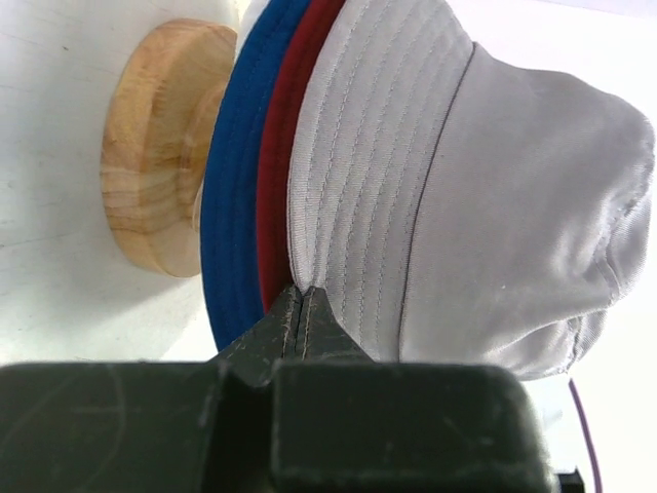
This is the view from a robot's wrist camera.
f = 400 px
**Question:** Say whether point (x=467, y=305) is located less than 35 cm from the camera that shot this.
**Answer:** Yes.

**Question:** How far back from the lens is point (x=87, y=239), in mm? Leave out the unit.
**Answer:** 190

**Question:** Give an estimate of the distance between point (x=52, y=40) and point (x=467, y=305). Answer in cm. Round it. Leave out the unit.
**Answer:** 18

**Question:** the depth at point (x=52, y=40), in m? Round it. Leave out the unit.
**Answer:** 0.15

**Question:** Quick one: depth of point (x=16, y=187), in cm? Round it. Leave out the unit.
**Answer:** 15

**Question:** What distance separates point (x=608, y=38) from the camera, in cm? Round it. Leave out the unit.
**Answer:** 64

